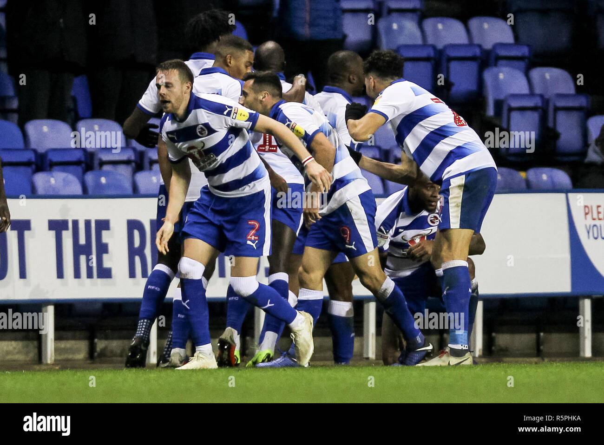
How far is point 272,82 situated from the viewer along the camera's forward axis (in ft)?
35.4

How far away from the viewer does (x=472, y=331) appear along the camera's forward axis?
14937 mm

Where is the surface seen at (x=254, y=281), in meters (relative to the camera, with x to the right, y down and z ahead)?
(-0.27, 0.34, 10.01)

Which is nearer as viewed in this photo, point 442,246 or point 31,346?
point 442,246

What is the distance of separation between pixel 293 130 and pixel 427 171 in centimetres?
89

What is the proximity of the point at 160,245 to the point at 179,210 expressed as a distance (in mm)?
460

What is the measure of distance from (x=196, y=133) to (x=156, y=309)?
1.40 metres

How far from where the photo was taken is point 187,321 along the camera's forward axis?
10.7m

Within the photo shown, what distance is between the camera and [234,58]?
11711mm

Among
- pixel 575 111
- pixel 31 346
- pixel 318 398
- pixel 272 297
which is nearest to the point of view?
pixel 318 398

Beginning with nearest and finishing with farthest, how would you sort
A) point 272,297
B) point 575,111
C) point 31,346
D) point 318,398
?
point 318,398
point 272,297
point 31,346
point 575,111

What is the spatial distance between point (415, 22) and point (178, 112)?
1225cm

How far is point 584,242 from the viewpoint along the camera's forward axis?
1503 cm

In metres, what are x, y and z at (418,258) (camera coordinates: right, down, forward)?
(0.77, 0.24, 11.44)

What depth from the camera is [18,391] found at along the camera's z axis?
7867 mm

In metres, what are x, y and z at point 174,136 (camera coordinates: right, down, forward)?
(-0.74, -0.50, 9.98)

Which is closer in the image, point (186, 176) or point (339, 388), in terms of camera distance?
point (339, 388)

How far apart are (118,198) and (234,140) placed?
4.46 m

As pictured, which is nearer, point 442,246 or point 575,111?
point 442,246

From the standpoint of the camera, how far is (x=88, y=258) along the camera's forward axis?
561 inches

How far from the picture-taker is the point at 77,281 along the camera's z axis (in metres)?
14.2

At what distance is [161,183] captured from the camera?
37.1ft

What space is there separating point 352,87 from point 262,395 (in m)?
5.67
